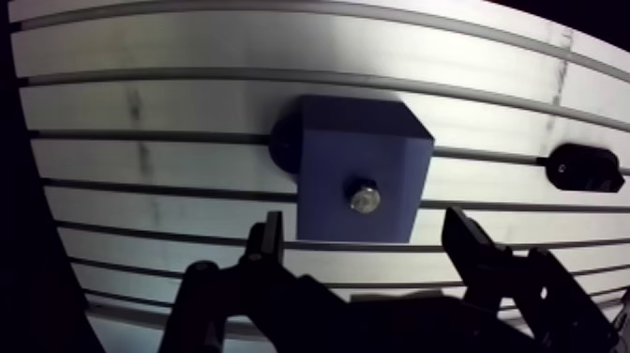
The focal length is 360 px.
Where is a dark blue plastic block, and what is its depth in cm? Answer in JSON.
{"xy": [342, 141], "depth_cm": 19.3}
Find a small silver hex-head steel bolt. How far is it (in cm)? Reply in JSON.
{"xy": [364, 199], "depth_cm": 20.3}
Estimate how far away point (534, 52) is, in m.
0.23
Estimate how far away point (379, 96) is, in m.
0.25
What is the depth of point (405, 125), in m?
0.21
